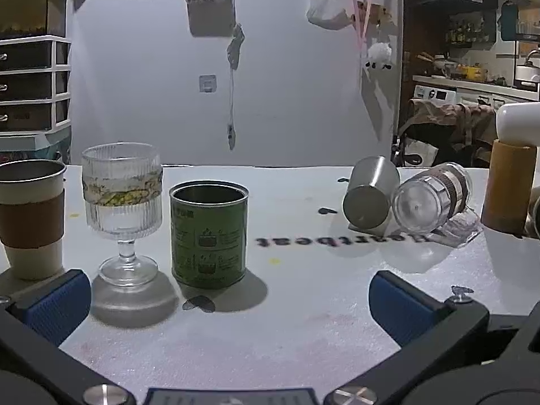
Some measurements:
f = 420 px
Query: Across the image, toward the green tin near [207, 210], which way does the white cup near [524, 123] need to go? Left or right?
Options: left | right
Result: left
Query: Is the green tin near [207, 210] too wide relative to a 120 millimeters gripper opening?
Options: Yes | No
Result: No
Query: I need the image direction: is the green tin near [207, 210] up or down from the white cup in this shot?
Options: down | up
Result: down
